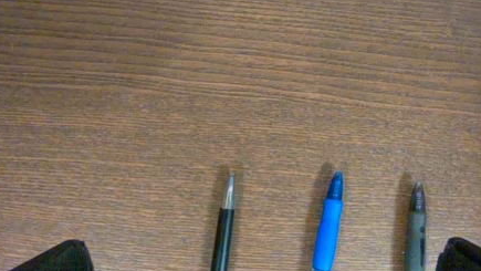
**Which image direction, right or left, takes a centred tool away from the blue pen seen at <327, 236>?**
Left.

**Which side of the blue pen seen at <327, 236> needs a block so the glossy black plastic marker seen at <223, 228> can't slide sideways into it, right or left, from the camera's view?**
Left.

